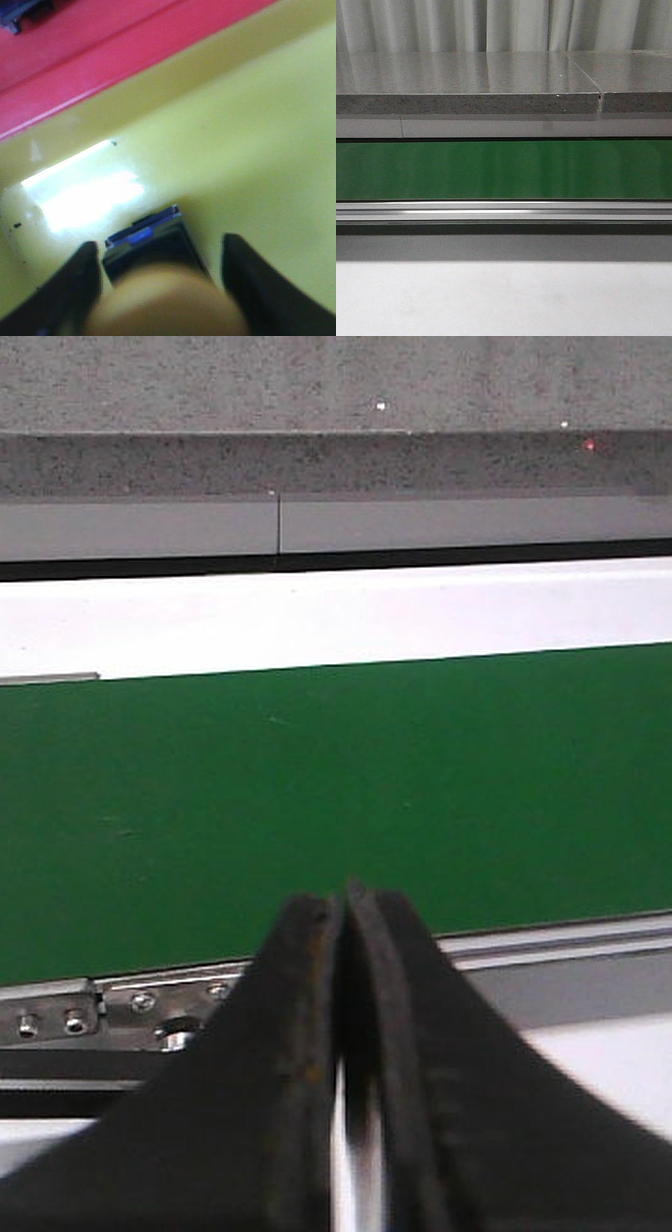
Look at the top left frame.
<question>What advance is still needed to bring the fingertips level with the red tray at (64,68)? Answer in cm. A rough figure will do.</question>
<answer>Approximately 4 centimeters.</answer>
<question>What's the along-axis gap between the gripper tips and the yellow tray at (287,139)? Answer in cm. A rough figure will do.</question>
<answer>Roughly 6 centimeters ahead of the tips.</answer>
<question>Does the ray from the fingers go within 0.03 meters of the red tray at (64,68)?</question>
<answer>No</answer>
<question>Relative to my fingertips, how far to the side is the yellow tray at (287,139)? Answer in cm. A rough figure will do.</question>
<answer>Probably 5 centimeters right.</answer>
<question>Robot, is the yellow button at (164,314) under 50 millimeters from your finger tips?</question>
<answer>Yes</answer>
